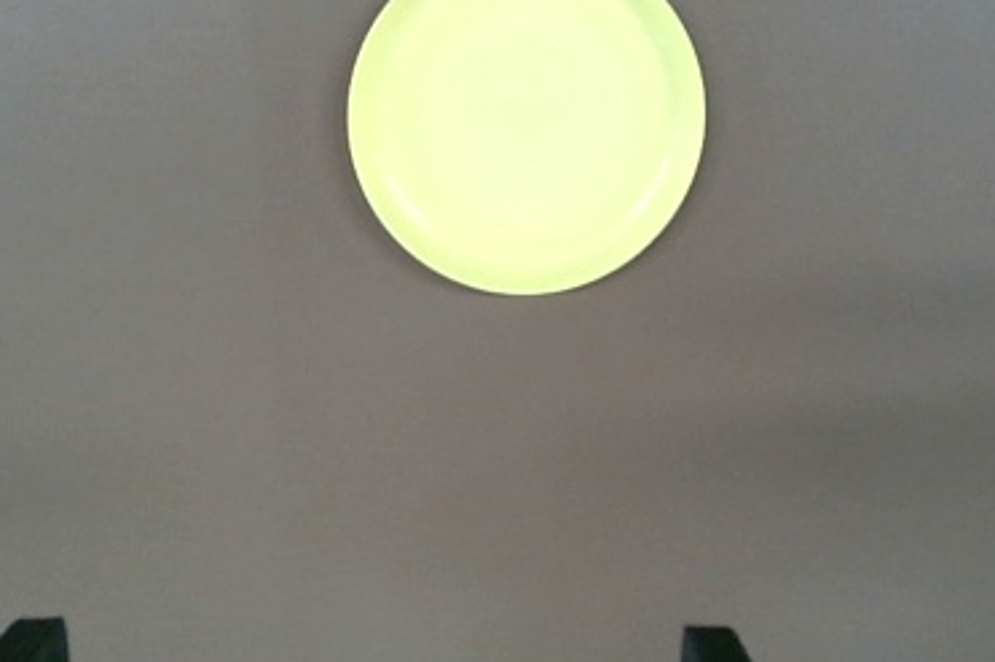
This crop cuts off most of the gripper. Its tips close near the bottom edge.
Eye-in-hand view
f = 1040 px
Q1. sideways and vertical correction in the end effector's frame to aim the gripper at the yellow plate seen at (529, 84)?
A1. right: 5.4 cm, up: 11.4 cm

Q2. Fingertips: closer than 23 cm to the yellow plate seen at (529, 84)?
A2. no

